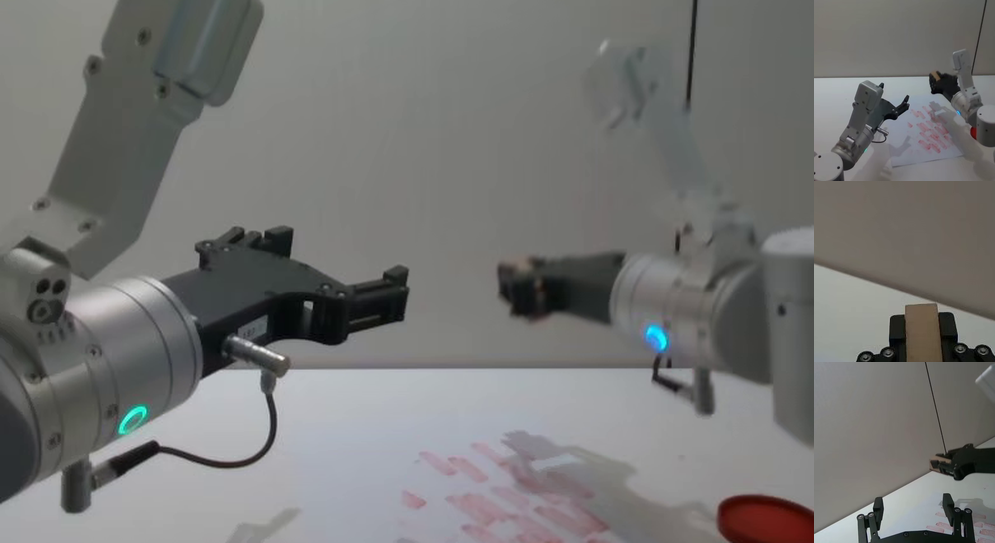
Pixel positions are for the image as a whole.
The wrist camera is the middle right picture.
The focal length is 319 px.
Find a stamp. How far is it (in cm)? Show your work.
Location: (924, 355)
Edges: (906, 347), (941, 345)
Size in pixels = √((941 - 906)² + (347 - 345)²) = 35 px
Actual size ≈ 1.6 cm
Distance = focal length · actual size / size in pixels = 319 · 1.6 / 35 = 14.6 cm
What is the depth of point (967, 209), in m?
0.388
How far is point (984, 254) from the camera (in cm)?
40.2
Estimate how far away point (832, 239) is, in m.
0.466
